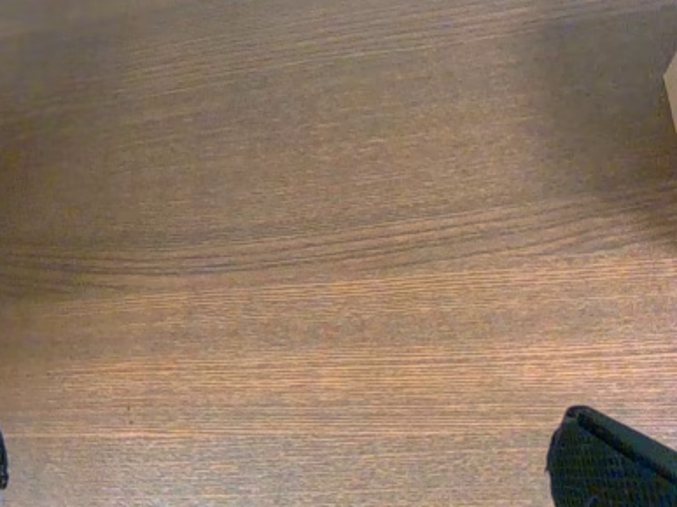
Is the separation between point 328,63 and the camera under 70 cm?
yes
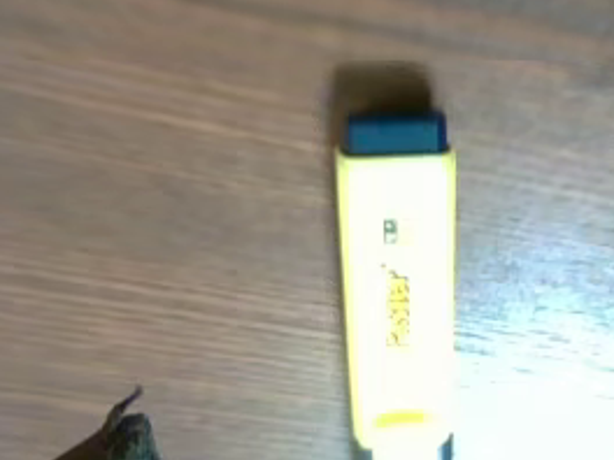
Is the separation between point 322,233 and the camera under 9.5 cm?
no
